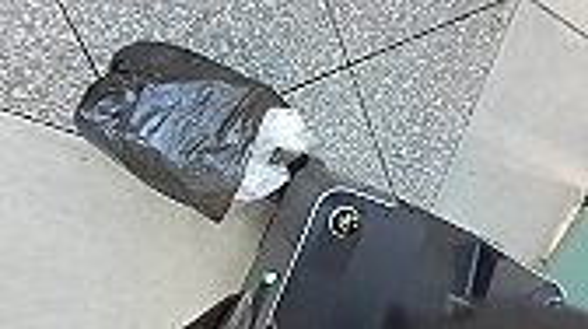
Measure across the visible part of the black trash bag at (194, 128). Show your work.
Real size: about 27.3 cm
Endpoints: (104, 77), (247, 158)
Size in the image = sqrt((247 - 104)^2 + (158 - 77)^2) = 164 px
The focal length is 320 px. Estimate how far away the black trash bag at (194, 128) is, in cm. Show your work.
Distance from the camera = focal length * real size / size in the image = 320 * 27.3 / 164 = 53.3 cm
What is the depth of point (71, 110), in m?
0.68
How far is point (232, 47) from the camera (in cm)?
74.8
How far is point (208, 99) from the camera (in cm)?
52.8
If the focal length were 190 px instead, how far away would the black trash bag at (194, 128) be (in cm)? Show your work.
Distance from the camera = focal length * real size / size in the image = 190 * 27.3 / 164 = 31.6 cm
